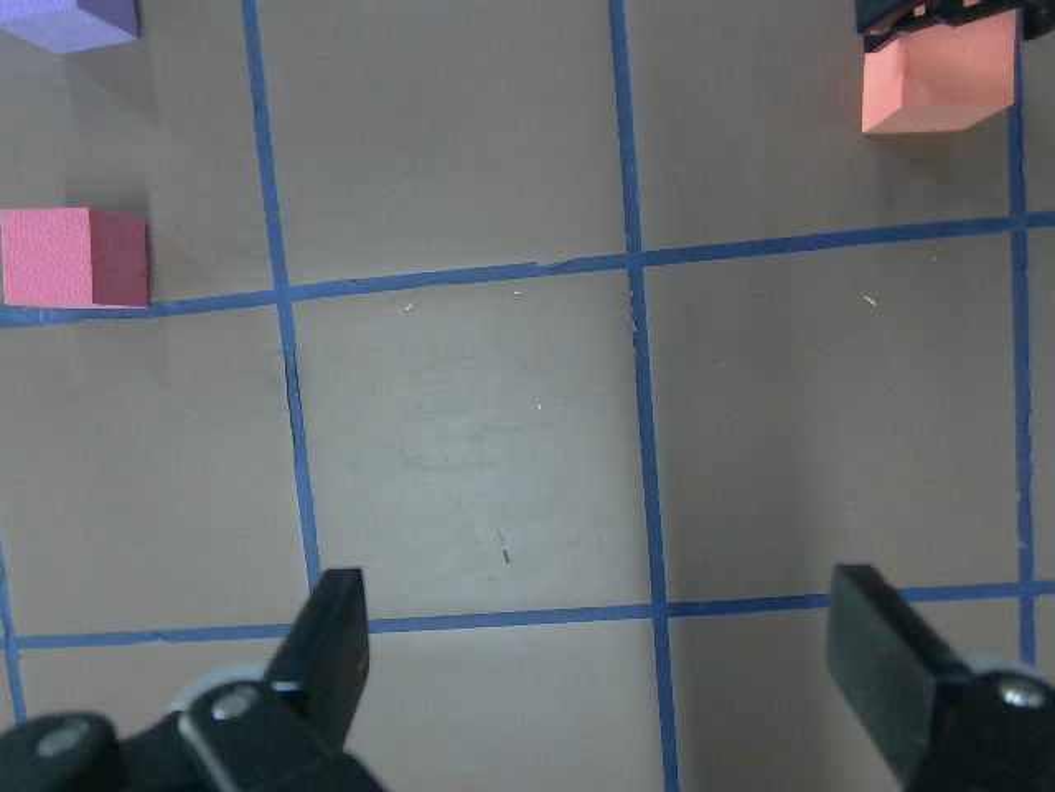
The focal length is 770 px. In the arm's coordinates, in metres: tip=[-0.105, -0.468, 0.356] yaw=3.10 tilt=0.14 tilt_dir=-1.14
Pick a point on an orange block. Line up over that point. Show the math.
Orange block: at (943, 78)
Where the gripper would land: (604, 406)
Error right in the image ≈ 0.186 m
Error up in the image ≈ 0.186 m
Image right, in the arm's axes = (cos(yaw), sin(yaw)) = (cos(3.10), sin(3.10)) = (-0.999, 0.042)
Image up, in the arm's axes = (-sin(yaw), cos(yaw)) = (-0.042, -0.999)
Move = error right × image right + error up × image up = 0.186 × (-0.999, 0.042) + 0.186 × (-0.042, -0.999) = (-0.194, -0.178) m
New position = tip + move = (-0.105, -0.468) + (-0.194, -0.178) = (-0.299, -0.646) m
Distance to move = √((-0.194)² + (-0.178)²) = 0.263 m
Lined up to begin with (within 0.02 m)? 0.263 ≥ 0.02, so no
